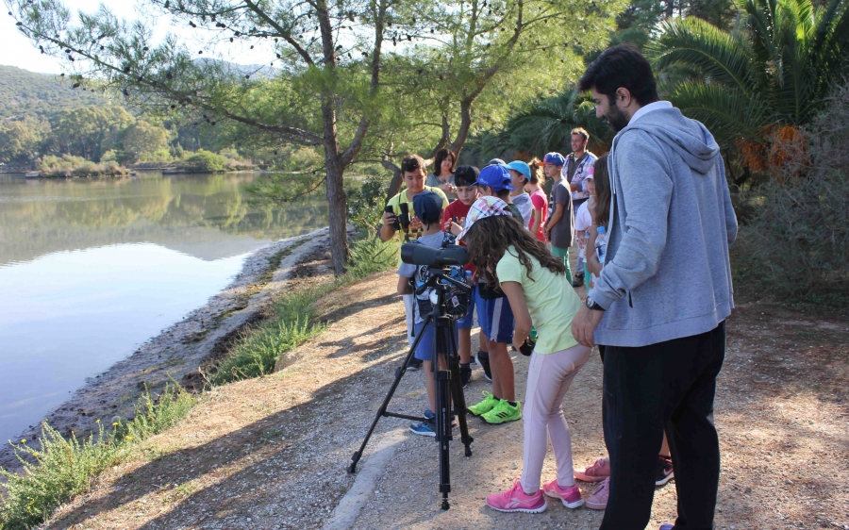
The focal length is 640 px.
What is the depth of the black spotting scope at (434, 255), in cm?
317.2
